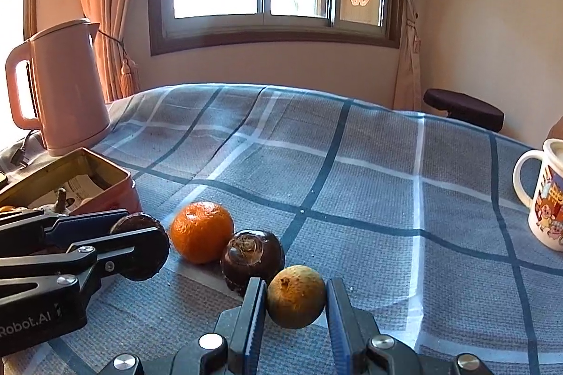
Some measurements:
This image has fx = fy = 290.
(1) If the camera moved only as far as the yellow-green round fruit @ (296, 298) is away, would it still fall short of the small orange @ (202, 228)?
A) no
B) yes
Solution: B
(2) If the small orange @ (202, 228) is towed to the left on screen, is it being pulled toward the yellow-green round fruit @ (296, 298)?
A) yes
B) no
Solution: B
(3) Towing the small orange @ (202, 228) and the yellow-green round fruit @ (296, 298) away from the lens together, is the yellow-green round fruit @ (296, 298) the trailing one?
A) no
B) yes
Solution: B
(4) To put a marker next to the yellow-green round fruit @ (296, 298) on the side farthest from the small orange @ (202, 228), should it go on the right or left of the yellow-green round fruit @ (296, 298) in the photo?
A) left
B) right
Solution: B
